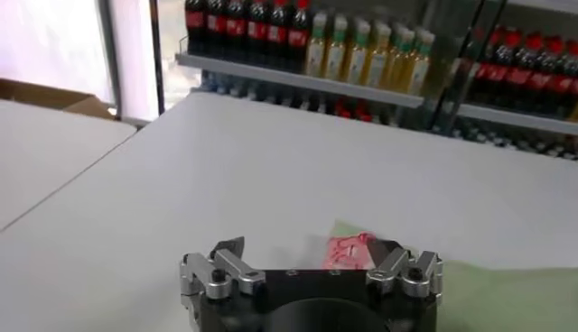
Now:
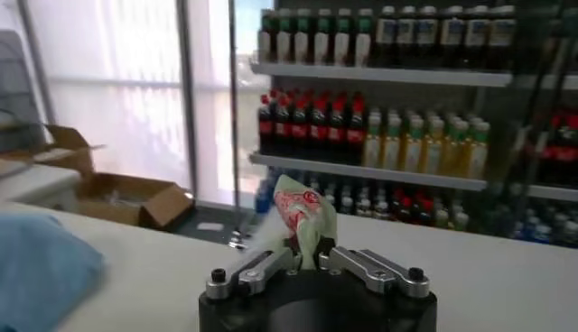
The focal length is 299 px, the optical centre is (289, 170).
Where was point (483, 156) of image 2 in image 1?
[424, 71]
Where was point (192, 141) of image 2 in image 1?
[112, 43]
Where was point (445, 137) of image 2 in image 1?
[390, 47]
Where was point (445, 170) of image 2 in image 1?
[387, 85]
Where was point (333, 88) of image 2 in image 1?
out of view
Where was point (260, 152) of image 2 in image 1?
[189, 52]
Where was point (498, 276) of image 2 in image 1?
[425, 165]
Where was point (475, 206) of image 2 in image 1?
[410, 124]
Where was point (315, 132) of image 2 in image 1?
[253, 30]
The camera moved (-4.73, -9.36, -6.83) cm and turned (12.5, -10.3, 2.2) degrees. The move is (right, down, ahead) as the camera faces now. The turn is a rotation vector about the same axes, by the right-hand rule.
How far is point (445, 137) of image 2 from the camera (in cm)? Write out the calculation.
Same point in image 1: (390, 47)
Lens distortion: small
Corrected for the turn = (390, 47) rotated by (-12.5, 10.3, -2.2) degrees = (442, 107)
Shift in y = 107 − 137 = -30 px
Pixels from centre = 107 − 170 = -63 px
Depth = (focal length × move down − pixels from centre × move ahead) ÷ shift = (299 × (-9.36) − (-63) × (-6.83)) ÷ (-30) = (-2798.64 − 430.29) ÷ (-30) = -3228.93 ÷ (-30) = 107.6 cm
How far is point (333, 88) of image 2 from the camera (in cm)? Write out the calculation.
Same point in image 1: out of view, so can't triangulate
Depth ≈ 138.8 cm
